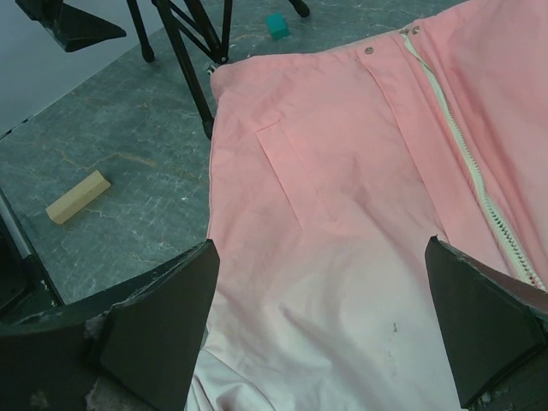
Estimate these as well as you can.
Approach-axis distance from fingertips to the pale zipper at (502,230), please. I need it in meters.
Approximately 0.091 meters.

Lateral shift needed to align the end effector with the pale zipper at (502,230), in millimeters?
That's 144 millimeters right.

